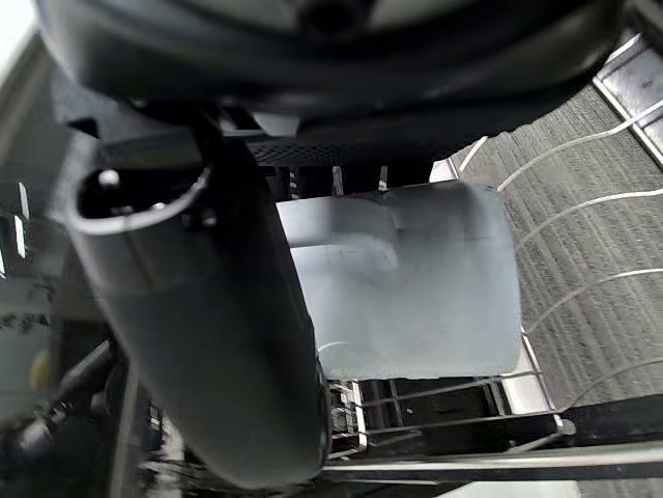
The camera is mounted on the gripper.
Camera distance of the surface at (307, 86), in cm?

Roughly 4.5 cm

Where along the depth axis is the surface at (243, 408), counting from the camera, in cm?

Roughly 6.5 cm

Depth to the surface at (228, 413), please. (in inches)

Roughly 2.5 in

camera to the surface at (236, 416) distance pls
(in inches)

Roughly 2.6 in

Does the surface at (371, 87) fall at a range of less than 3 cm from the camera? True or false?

False

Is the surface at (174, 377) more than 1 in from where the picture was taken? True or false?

True

